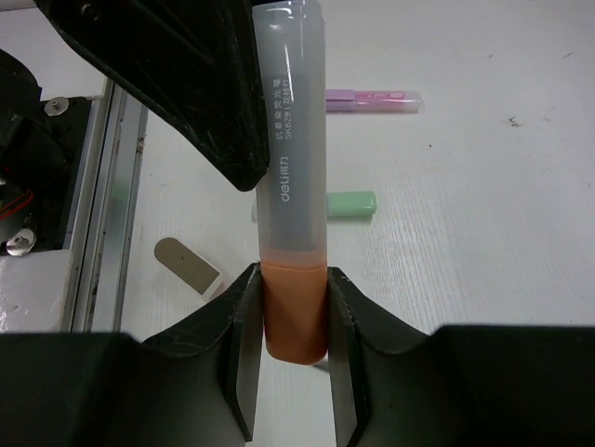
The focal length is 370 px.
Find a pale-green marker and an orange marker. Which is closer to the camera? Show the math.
Pale-green marker: at (351, 203), depth ≈ 34.7 cm
Orange marker: at (290, 186), depth ≈ 11.4 cm
Compare the depths: 11.4 < 34.7
Closer: orange marker
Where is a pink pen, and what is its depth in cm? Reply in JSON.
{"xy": [372, 99], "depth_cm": 40.7}
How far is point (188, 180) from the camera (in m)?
0.389
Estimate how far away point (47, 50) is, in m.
0.493
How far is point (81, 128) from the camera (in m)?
0.420
